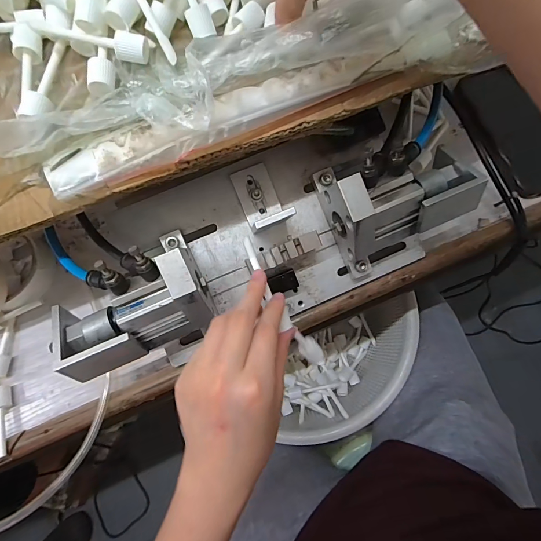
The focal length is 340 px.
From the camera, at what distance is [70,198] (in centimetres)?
23.6

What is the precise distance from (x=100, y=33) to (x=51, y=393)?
32.6cm

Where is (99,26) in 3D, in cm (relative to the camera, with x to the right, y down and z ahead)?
(-12.2, -17.4, 24.3)

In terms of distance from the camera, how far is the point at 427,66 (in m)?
0.244

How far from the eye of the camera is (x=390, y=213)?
28.6 cm

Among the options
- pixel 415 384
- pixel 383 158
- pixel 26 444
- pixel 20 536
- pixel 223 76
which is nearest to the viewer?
pixel 223 76

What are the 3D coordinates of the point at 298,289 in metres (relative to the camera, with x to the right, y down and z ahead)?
(0.028, 0.019, 0.341)

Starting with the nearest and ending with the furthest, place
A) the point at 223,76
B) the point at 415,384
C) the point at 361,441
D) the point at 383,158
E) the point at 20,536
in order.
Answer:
1. the point at 223,76
2. the point at 383,158
3. the point at 415,384
4. the point at 361,441
5. the point at 20,536

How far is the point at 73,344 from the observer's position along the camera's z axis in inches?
11.11

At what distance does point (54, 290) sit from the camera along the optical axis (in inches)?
14.53

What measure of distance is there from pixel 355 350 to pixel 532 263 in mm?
875

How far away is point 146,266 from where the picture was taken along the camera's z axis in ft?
0.856

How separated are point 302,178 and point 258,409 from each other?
22.2 centimetres

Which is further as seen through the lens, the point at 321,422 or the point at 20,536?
the point at 20,536

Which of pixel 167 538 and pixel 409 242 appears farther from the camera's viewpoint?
pixel 409 242

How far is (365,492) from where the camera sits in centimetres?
40.6

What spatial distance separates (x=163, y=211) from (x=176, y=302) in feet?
0.340

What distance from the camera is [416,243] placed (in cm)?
35.2

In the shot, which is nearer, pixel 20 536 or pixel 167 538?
pixel 167 538

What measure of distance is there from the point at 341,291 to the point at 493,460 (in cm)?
28.9

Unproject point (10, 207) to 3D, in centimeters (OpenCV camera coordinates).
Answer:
(-18.4, -4.5, 24.0)

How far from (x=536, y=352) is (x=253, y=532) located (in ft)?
3.326

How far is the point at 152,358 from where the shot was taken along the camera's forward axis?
35.4 cm
